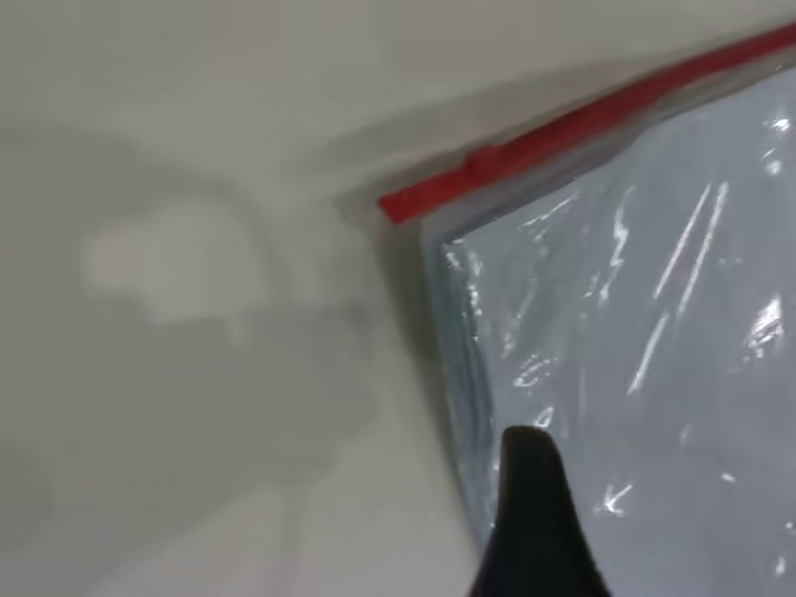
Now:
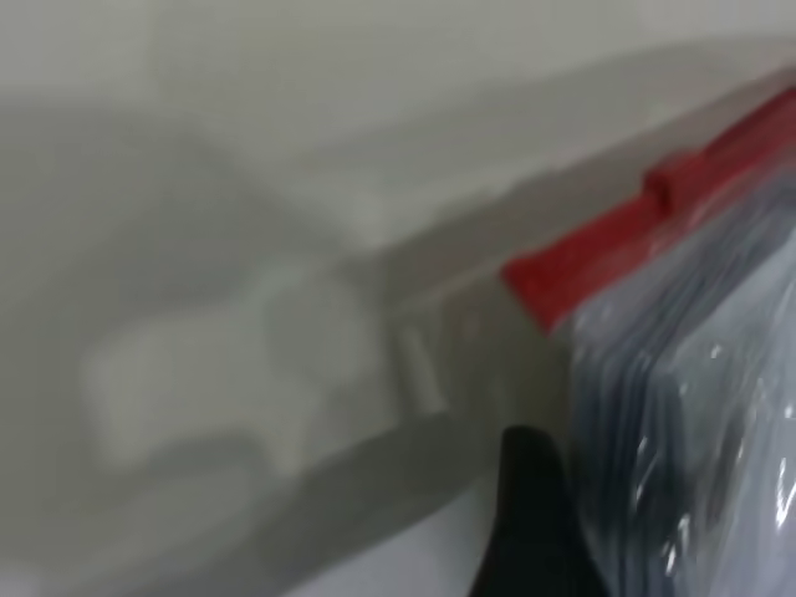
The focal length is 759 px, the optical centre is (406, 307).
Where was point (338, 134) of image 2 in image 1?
[307, 153]
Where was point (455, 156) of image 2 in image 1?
[376, 159]
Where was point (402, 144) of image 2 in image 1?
[343, 155]
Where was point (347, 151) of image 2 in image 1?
[312, 161]
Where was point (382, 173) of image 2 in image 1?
[332, 171]
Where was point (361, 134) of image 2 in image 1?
[319, 152]
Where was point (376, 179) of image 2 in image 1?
[329, 174]
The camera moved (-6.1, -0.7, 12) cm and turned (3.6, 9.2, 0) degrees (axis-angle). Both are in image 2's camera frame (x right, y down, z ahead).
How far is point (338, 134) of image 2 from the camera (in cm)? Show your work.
Same point in image 1: (307, 153)
Lens distortion: small
Without the rotation = (307, 153) rotated by (-3.6, -9.2, 0) degrees = (181, 198)
Parallax in x = 181 - 338 = -157 px
Pixels from centre = 181 - 406 = -225 px
Depth = (focal length * move right - pixels from centre * move ahead) / parallax = (759 * (-6.1) - (-225) * 12) / (-157) = (-4629.9 - (-2700)) / (-157) = -1929.9 / (-157) = 12.3 cm
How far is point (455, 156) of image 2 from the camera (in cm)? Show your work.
Same point in image 1: (376, 159)
Lens distortion: small
Without the rotation = (376, 159) rotated by (-3.6, -9.2, 0) degrees = (253, 206)
Parallax in x = 253 - 455 = -202 px
Pixels from centre = 253 - 406 = -153 px
Depth = (focal length * move right - pixels from centre * move ahead) / parallax = (759 * (-6.1) - (-153) * 12) / (-202) = (-4629.9 - (-1836)) / (-202) = -2793.9 / (-202) = 13.8 cm
